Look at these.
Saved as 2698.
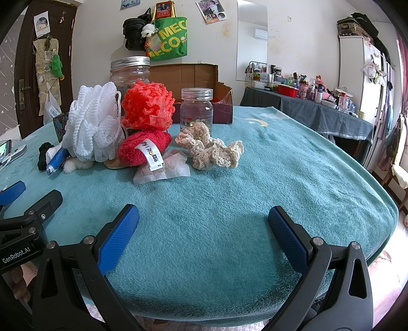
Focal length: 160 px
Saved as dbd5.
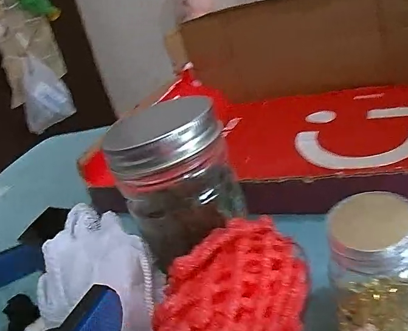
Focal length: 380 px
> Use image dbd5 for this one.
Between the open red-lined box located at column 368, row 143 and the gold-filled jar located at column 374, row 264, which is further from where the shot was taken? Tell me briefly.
The open red-lined box is more distant.
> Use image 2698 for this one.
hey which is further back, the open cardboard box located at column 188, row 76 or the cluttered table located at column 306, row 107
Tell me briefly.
The cluttered table lies farther out.
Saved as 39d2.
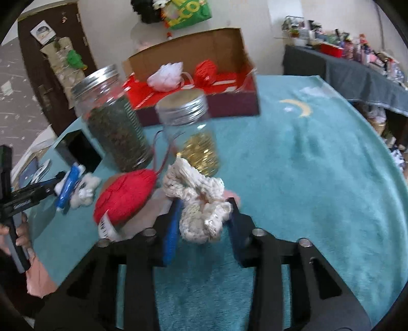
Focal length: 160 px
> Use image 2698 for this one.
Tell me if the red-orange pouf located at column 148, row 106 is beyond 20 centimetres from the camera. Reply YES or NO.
NO
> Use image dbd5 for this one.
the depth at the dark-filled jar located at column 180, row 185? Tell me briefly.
The depth is 16 centimetres.
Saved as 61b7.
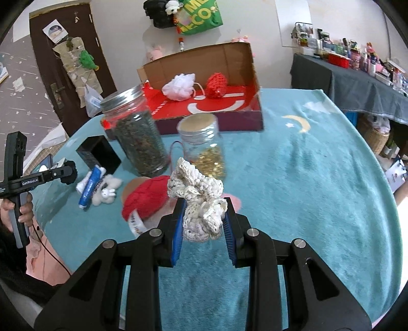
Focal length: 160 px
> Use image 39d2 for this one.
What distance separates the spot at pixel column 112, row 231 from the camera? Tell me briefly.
Estimated at 9 centimetres.
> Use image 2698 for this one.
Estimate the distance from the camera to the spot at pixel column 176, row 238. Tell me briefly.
9 centimetres or so.
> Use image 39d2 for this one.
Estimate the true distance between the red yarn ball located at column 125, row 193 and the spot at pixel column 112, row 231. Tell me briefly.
Around 3 centimetres.
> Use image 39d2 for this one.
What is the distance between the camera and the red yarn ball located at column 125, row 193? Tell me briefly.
Maybe 11 centimetres.
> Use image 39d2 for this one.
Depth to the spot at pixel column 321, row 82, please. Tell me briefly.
Depth: 27 centimetres.
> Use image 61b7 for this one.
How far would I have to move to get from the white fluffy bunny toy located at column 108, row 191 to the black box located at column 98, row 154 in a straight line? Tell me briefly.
Roughly 7 centimetres.
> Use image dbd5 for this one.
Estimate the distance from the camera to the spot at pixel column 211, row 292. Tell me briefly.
Depth: 12 centimetres.
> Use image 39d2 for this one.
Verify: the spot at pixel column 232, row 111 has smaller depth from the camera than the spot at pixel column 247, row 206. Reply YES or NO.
NO
